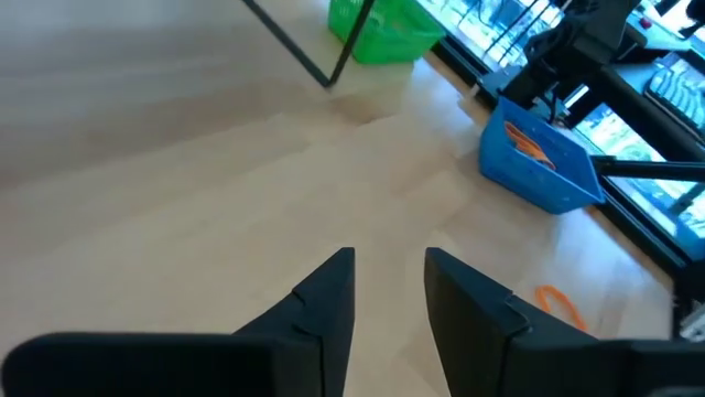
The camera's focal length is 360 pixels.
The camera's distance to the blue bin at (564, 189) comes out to 17 inches.
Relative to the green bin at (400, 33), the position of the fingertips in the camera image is lower.
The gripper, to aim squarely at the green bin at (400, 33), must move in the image up.
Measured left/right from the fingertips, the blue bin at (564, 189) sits 9 inches right.
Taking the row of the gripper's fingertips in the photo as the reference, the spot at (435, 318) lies below it.
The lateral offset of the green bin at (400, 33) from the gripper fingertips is 2 inches right.
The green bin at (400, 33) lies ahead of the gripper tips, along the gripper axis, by 16 inches.
